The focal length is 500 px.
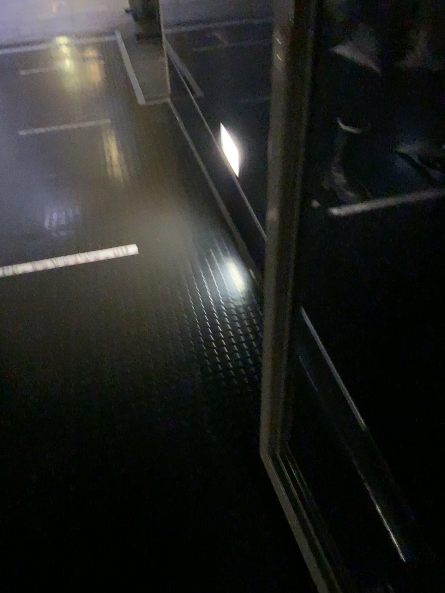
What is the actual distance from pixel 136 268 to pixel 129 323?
32cm

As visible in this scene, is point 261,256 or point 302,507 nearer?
point 302,507

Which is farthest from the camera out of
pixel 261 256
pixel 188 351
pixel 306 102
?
pixel 261 256

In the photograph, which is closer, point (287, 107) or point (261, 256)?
point (287, 107)

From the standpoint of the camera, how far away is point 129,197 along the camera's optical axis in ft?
8.20

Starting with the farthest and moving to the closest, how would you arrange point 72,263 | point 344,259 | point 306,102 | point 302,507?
point 72,263 > point 302,507 > point 344,259 > point 306,102

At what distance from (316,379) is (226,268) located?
3.92 feet

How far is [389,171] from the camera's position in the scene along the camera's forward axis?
0.69 meters

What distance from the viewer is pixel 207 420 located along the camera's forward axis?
1426 millimetres

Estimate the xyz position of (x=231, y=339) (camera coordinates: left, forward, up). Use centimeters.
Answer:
(-3, 166, -14)

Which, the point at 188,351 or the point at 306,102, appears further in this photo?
the point at 188,351

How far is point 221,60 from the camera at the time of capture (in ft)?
6.90

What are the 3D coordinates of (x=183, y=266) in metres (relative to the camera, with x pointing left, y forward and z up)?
(0.16, 2.01, 0.12)

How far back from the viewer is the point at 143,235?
2.19m

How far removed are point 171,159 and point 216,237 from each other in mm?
857

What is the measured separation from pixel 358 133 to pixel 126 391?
1.10 meters

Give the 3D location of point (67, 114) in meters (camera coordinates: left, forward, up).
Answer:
(1.07, 3.46, 1.26)

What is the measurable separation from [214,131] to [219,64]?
0.93ft

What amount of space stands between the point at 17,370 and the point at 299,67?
53.3 inches

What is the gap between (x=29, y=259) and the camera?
2077 mm

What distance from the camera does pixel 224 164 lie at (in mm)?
2130

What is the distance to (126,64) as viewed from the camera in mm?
4083

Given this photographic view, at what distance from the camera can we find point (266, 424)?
1099 millimetres
